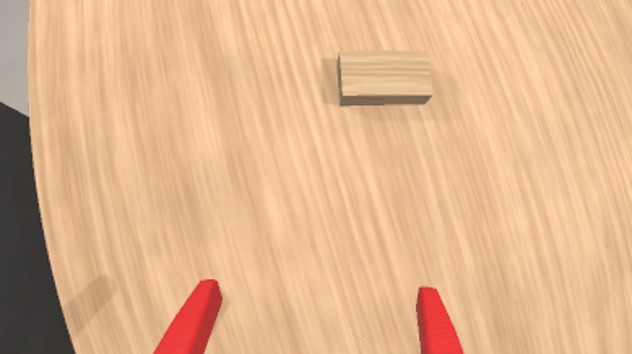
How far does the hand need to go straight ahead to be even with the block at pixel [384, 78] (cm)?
18.2
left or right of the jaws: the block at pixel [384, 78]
right
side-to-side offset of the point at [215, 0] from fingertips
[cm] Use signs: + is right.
-10.5
